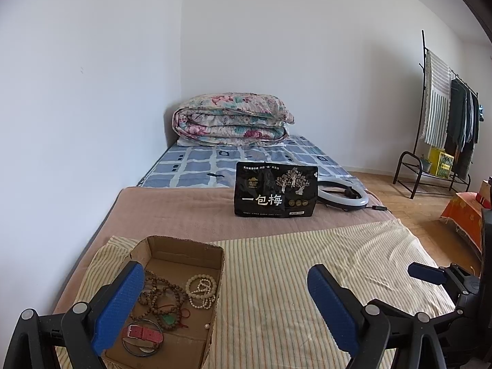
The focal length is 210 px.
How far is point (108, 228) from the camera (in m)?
0.521
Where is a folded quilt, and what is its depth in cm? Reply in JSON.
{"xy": [233, 120], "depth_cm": 120.1}
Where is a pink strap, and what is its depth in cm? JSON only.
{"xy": [143, 333], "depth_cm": 23.8}
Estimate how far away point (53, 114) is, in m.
0.306
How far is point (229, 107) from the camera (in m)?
1.125
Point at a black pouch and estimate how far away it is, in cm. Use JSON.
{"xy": [276, 190], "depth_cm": 56.6}
